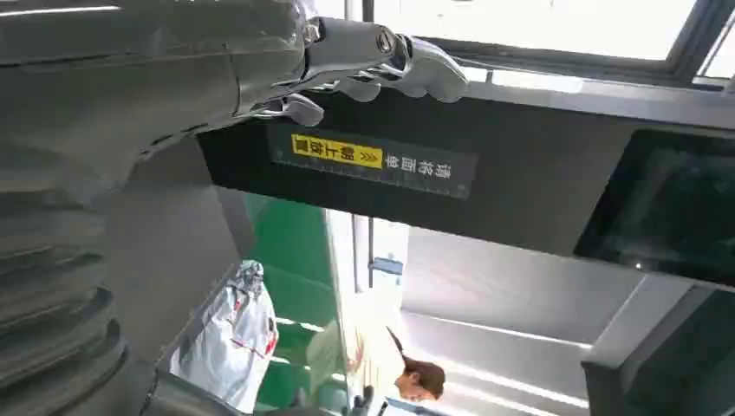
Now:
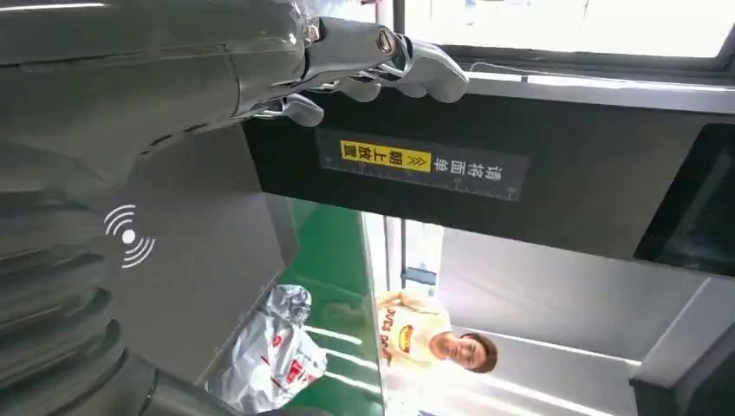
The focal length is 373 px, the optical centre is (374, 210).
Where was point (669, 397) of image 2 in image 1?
[615, 377]
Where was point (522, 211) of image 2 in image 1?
[470, 209]
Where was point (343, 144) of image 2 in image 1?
[295, 138]
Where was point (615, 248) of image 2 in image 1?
[556, 245]
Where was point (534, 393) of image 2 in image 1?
[493, 378]
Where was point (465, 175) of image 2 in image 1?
[415, 172]
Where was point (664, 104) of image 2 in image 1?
[601, 109]
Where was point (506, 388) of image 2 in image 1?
[463, 372]
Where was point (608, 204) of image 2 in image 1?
[551, 203]
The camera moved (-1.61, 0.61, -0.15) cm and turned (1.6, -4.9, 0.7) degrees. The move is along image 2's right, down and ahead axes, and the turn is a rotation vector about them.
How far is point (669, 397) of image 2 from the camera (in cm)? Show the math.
In image 1: (615, 377)
Lens distortion: small
With the camera's turn undone = (615, 377) rotated by (-1.6, 4.9, -0.7) degrees = (669, 397)
Disparity in x = 669 - 669 = 0 px, too small to triangulate
Depth ~ 304.7 cm
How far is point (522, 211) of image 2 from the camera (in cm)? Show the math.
In image 1: (470, 209)
Lens distortion: small
With the camera's turn undone = (470, 209) rotated by (-1.6, 4.9, -0.7) degrees = (505, 218)
Disparity in x = 505 - 522 = -17 px
Pixels from centre = 505 - 374 = 131 px
Depth = (focal length * move right - pixels from centre * move ahead) / disparity = (373 * (-1.61) - 131 * (-0.15)) / (-17) = (-600.53 - (-19.65)) / (-17) = -580.88 / (-17) = 34.2 cm
